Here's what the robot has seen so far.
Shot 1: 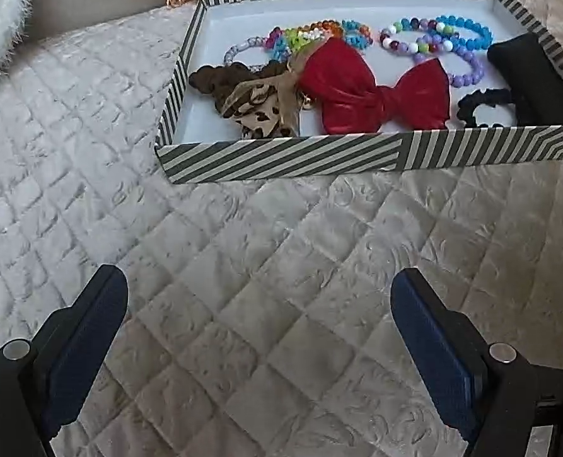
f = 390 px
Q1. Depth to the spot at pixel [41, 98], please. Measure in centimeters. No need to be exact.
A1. around 33cm

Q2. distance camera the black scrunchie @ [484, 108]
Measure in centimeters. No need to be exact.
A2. around 26cm

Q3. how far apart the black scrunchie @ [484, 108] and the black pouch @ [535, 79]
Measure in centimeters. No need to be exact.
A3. around 5cm

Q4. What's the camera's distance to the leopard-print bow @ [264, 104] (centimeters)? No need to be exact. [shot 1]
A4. around 23cm

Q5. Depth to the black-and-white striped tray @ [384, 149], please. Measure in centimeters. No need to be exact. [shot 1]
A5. around 22cm

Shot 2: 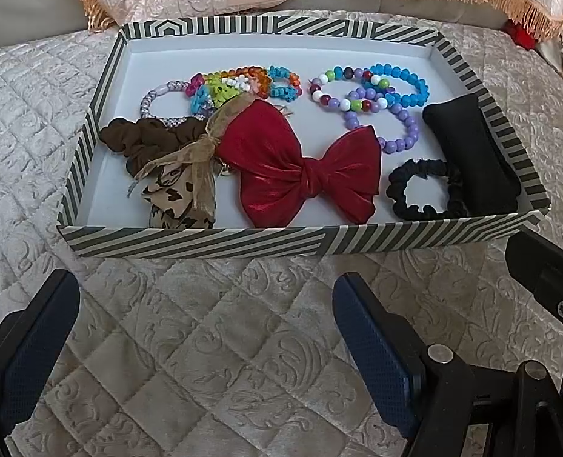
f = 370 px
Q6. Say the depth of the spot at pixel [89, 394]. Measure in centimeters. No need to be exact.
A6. around 17cm

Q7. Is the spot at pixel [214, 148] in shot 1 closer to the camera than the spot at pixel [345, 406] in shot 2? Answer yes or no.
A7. no

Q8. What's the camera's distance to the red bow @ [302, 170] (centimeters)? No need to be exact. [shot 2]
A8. around 23cm

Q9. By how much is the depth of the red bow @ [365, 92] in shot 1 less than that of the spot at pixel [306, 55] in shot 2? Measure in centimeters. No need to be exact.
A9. 9cm

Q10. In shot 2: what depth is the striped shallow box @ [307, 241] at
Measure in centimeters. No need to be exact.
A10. around 21cm

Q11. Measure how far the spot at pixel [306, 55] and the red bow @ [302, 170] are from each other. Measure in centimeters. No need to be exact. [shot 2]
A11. around 17cm

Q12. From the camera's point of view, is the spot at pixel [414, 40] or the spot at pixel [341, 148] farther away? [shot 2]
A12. the spot at pixel [414, 40]

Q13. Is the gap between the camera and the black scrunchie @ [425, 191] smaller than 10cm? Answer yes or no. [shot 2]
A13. no

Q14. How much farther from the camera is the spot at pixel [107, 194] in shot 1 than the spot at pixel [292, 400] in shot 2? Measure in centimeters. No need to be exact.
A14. 7cm

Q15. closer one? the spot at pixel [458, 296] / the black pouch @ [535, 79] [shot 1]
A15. the spot at pixel [458, 296]

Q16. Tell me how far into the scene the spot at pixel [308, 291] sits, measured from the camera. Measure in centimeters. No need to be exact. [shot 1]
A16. around 20cm

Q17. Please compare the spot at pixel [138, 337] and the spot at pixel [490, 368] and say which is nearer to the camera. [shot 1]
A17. the spot at pixel [490, 368]

